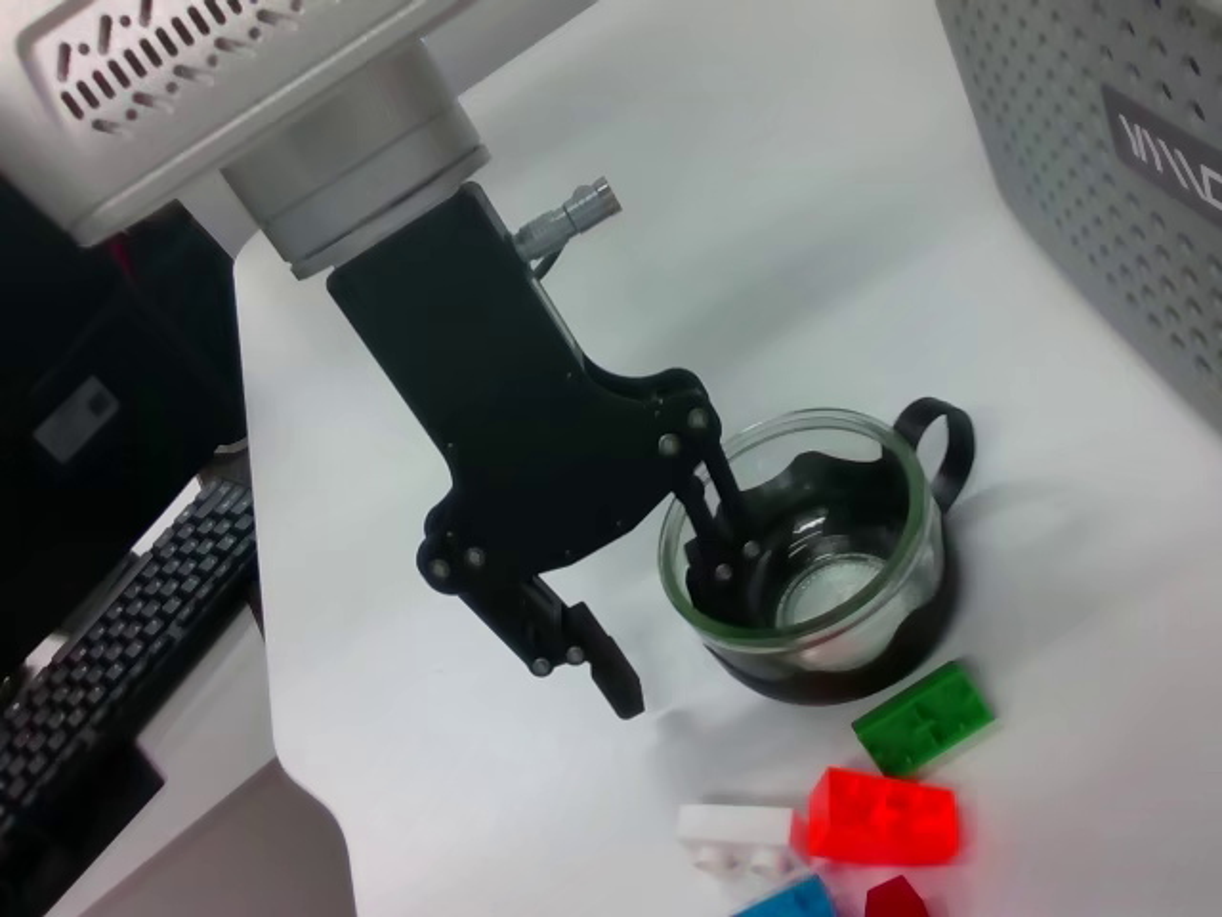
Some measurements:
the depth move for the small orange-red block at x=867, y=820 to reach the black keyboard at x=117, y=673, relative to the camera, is farther
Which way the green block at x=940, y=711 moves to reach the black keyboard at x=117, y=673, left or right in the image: left.
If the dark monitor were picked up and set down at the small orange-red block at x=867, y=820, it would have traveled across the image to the right.
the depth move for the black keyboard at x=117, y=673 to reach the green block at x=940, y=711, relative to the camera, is closer
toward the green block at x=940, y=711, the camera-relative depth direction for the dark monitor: closer
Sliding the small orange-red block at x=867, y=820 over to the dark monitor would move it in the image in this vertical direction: up.
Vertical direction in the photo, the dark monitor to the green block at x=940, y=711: down.
